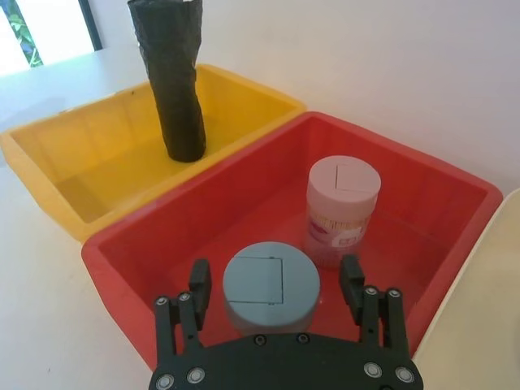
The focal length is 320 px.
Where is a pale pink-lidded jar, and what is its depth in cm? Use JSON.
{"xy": [341, 207], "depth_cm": 20.9}
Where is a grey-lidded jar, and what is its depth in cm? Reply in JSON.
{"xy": [270, 284], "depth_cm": 16.3}
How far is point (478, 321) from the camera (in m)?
0.229
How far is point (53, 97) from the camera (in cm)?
50.9
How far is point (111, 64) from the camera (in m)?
0.587
